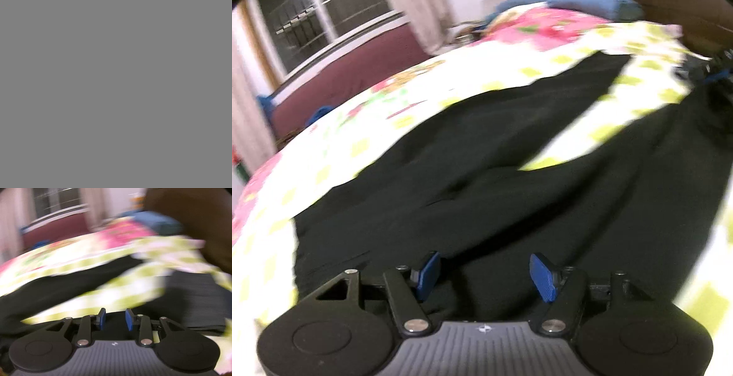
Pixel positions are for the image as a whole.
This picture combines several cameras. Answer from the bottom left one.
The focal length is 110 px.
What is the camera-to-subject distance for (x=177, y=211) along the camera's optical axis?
1.727 feet

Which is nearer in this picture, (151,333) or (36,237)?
(151,333)

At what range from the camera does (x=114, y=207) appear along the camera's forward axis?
5.814 feet

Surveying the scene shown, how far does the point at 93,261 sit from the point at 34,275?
0.362 meters

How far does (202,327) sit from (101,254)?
22.72 inches

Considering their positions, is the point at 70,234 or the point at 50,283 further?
the point at 70,234

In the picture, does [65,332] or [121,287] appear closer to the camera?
[65,332]

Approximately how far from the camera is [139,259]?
481 millimetres

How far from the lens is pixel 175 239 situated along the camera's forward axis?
0.499 meters

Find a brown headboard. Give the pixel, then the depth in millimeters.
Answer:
(195, 216), 409 millimeters

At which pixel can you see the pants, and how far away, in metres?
(195,297), 0.236 metres

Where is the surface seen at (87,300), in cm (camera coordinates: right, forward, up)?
(-8.9, 33.9, -4.8)

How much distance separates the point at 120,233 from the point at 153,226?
24.5cm

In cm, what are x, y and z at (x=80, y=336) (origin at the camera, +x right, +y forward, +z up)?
(-2.2, 6.1, -3.3)

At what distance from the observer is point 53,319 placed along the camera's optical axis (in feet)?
0.893

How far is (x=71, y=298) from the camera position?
1.125 ft

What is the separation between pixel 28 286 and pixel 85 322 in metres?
0.485

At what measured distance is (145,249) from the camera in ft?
1.643

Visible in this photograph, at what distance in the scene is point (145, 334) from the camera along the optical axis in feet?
0.208
